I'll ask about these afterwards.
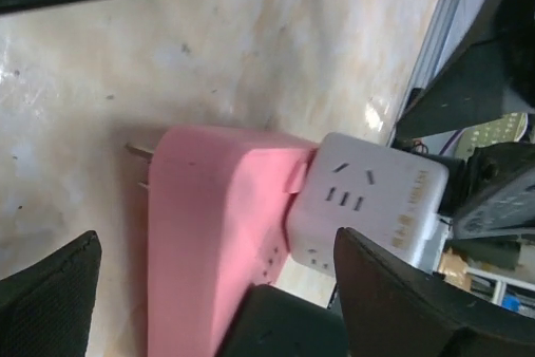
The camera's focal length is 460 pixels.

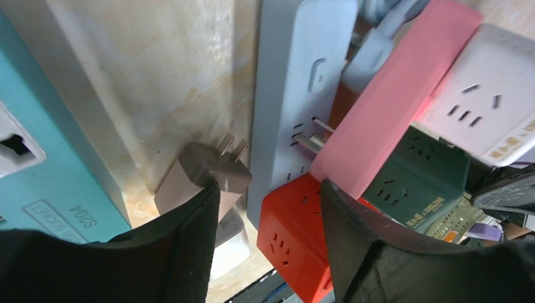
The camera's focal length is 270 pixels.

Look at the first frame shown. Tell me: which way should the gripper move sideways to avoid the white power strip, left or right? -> left
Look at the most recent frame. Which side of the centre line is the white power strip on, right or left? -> right
